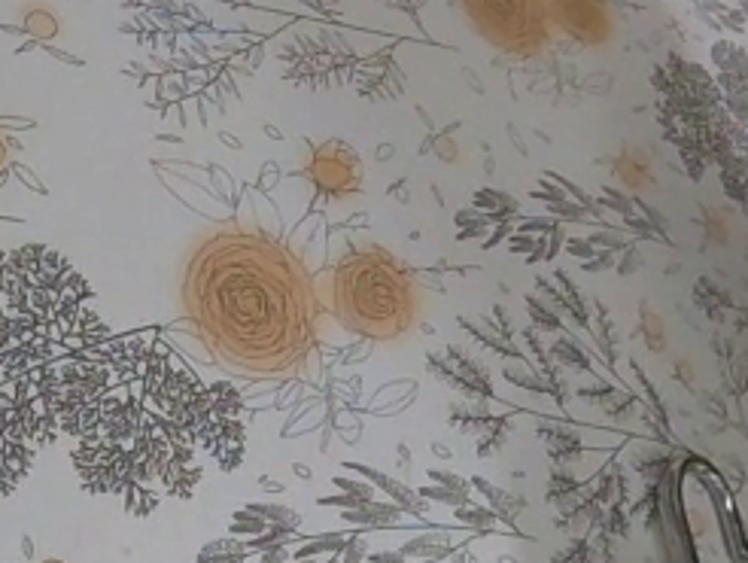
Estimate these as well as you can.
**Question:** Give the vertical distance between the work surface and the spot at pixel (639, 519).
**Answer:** Its height is 0.0cm.

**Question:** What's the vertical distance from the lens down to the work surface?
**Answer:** The camera is at 25.2cm.

